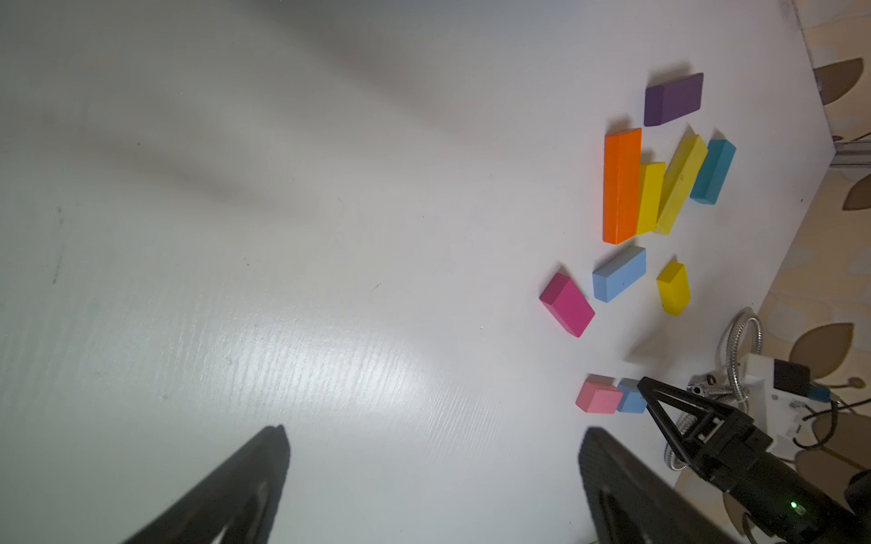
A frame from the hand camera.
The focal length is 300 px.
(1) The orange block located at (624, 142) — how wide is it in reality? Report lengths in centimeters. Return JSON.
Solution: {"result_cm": 3}
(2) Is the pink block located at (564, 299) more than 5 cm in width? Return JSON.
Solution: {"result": false}
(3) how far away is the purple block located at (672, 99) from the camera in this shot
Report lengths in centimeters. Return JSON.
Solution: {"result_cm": 26}
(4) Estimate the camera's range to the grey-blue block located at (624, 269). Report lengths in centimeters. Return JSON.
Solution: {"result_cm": 29}
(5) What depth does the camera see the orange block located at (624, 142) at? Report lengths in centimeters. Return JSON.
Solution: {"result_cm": 25}
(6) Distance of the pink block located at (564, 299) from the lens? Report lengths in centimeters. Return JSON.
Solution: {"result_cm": 26}
